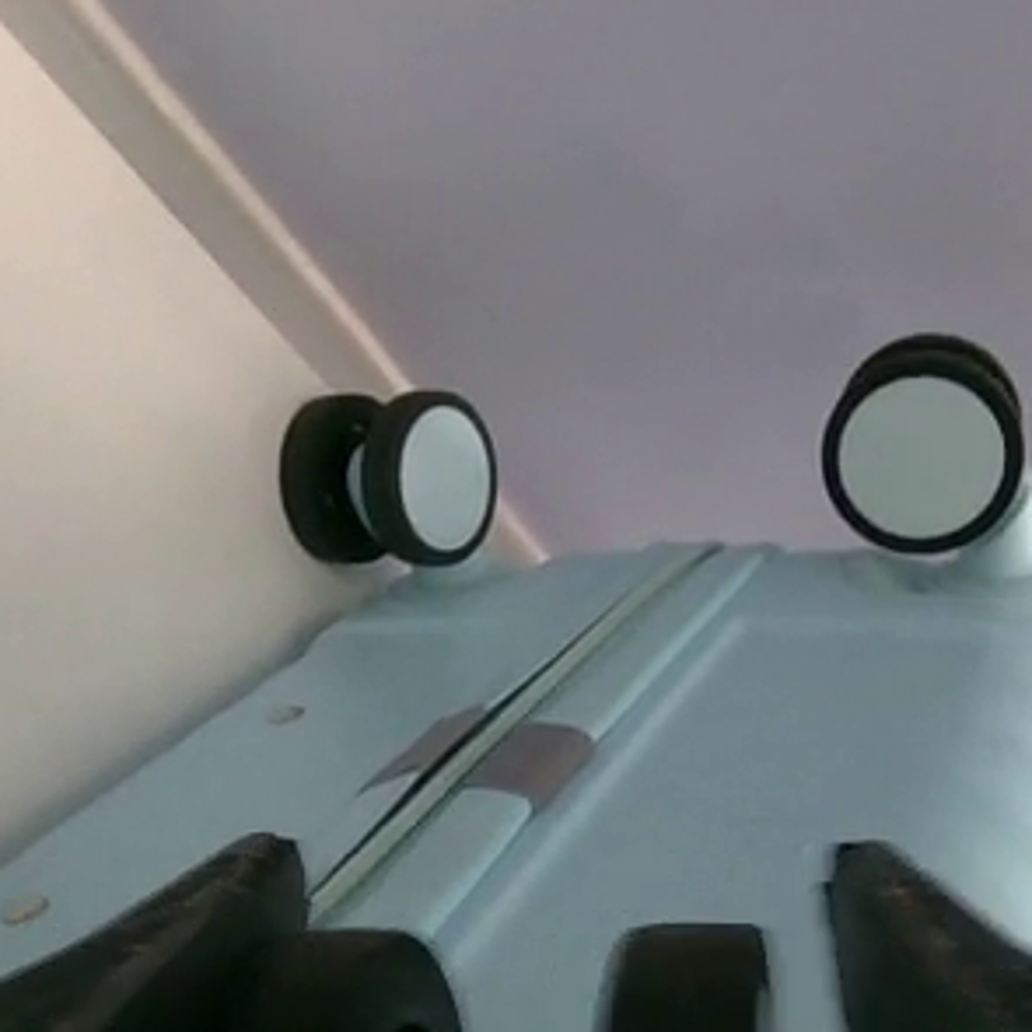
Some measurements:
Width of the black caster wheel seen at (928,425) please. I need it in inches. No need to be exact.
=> 2
